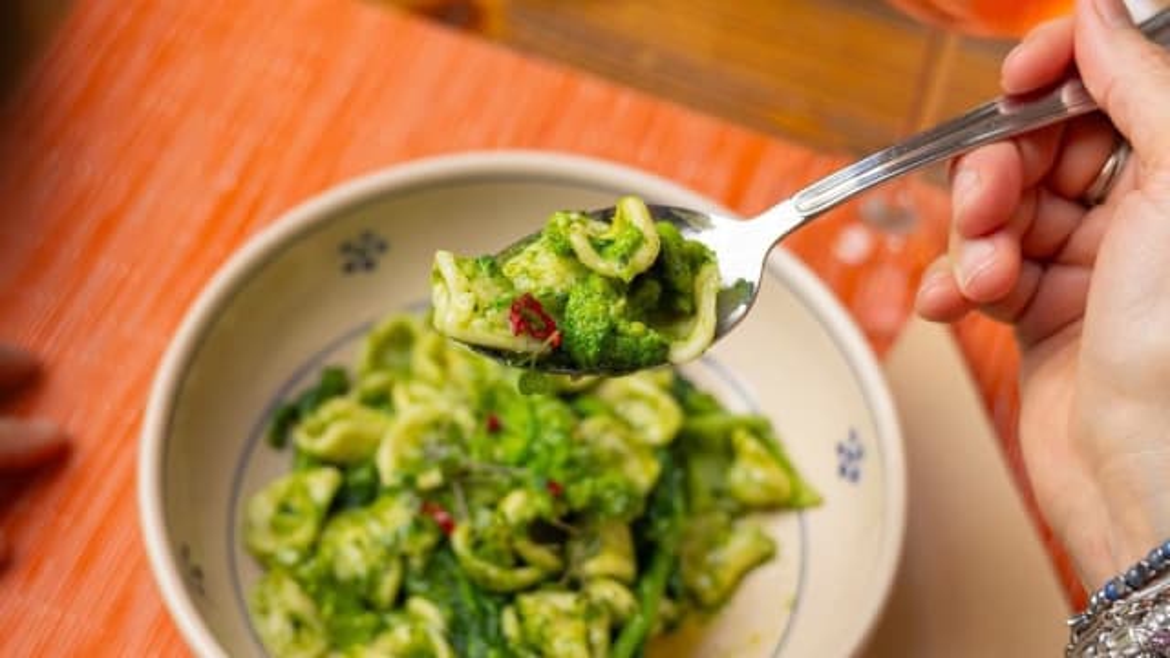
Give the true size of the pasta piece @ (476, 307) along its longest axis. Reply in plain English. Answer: I make the pasta piece @ (476, 307) about 2.7 centimeters.
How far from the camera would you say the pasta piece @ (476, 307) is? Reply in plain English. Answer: About 39.5 centimeters.
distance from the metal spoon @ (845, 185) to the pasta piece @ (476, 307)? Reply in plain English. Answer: Roughly 8.1 centimeters.
